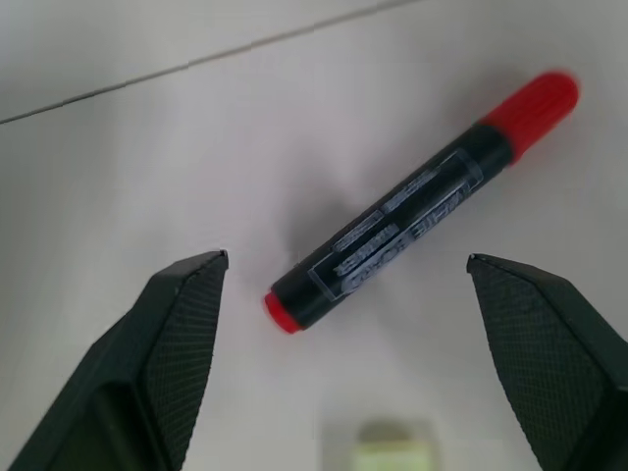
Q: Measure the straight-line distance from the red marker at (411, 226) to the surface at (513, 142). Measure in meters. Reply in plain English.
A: I get 0.042 metres.
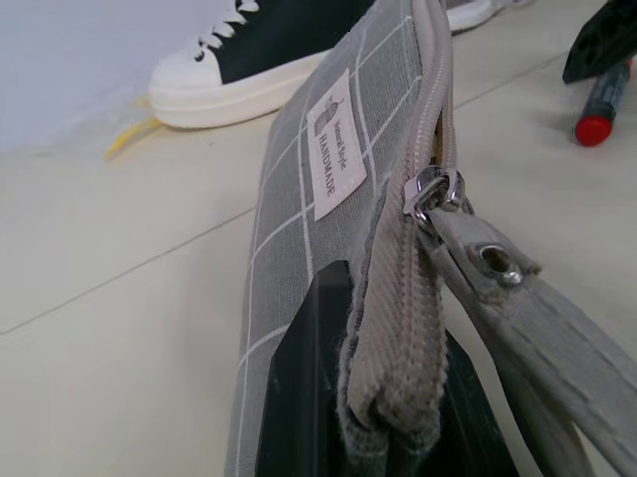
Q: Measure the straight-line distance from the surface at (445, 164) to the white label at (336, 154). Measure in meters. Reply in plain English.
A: I get 0.049 metres.
